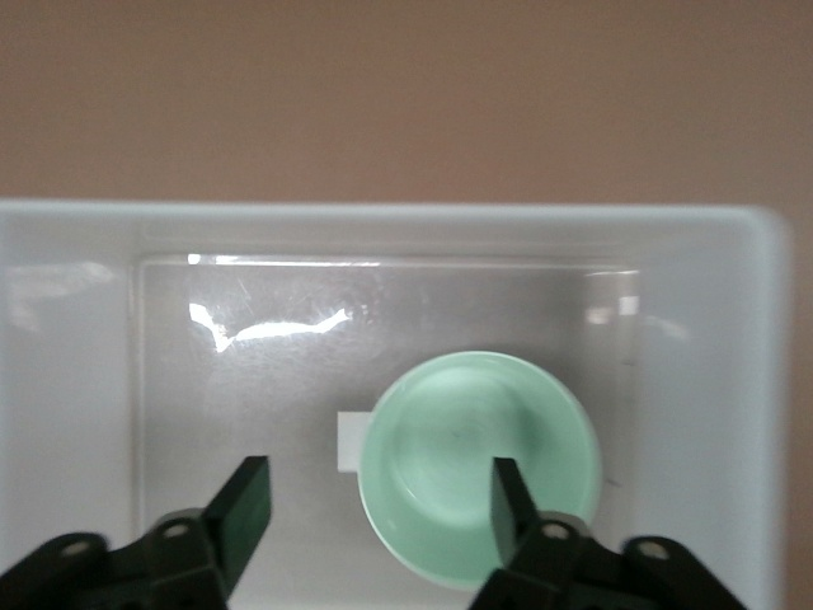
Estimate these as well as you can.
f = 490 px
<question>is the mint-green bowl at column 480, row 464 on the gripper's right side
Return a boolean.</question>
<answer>True</answer>
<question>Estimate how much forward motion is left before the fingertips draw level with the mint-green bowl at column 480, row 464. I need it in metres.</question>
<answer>0.128 metres.</answer>
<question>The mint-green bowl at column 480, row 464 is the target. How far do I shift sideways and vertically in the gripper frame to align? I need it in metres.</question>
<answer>0.052 metres right / 0.042 metres down.</answer>
